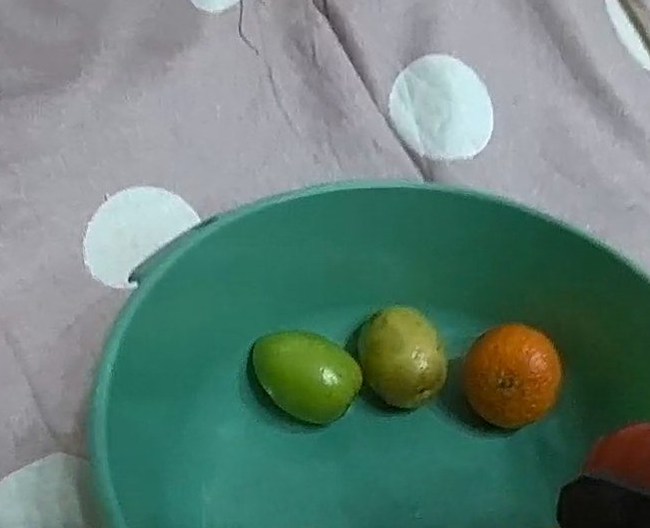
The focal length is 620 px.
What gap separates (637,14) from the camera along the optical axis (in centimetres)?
40.7

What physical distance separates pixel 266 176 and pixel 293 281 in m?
0.133

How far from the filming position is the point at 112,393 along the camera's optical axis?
15.3 cm

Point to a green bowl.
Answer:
(150, 447)

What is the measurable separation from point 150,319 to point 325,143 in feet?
0.714

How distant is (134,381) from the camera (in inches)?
6.71

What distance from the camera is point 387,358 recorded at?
0.785 ft

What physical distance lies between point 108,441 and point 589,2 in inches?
16.80

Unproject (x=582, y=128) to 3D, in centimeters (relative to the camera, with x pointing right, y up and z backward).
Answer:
(16.8, 9.6, -37.8)

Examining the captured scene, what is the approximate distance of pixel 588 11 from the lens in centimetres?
39.1

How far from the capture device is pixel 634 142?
37.9 cm

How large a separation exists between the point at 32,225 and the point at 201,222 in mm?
94

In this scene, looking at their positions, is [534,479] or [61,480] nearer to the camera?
[61,480]

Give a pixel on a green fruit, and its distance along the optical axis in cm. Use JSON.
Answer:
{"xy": [304, 376], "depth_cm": 23.0}

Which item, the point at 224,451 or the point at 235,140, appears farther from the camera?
the point at 235,140

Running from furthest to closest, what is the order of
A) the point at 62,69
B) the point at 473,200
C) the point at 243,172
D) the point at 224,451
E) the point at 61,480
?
the point at 243,172
the point at 62,69
the point at 473,200
the point at 224,451
the point at 61,480

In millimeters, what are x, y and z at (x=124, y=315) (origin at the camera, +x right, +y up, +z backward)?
(-58, -13, -172)

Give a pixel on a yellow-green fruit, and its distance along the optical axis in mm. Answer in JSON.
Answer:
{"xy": [403, 357], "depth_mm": 238}

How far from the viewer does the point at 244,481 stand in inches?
8.44

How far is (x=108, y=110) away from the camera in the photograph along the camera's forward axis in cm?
33.1
